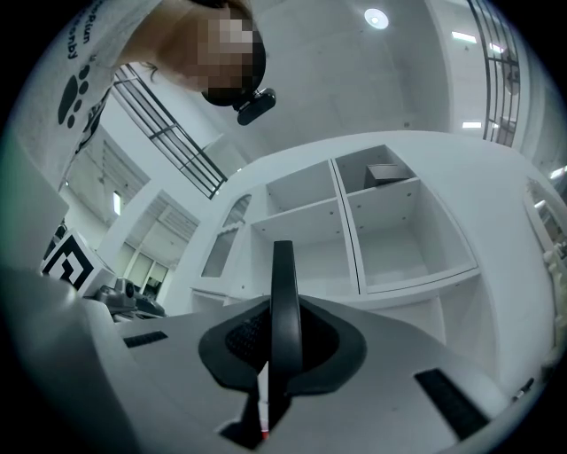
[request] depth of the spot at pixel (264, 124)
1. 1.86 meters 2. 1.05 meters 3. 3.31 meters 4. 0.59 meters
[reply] 3. 3.31 meters
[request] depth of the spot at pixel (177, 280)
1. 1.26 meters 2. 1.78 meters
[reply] 1. 1.26 meters
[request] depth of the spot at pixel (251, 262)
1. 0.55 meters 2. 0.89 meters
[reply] 1. 0.55 meters
